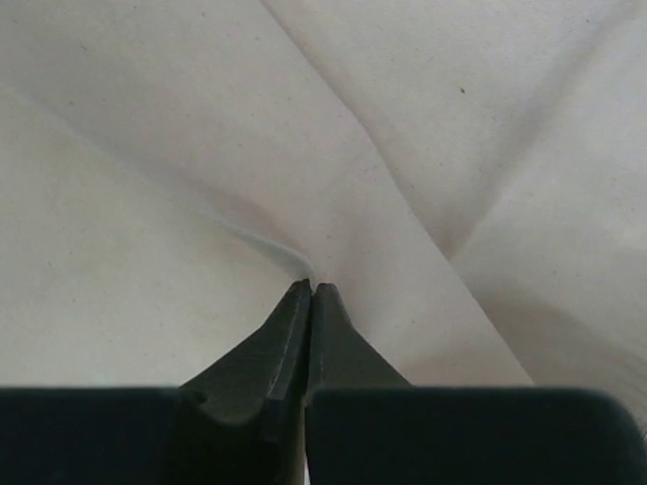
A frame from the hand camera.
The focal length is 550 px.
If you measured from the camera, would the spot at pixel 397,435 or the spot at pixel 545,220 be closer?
The spot at pixel 397,435
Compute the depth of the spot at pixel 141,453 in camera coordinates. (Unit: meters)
Approximately 0.033 meters
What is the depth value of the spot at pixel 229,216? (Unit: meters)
Approximately 0.191 meters
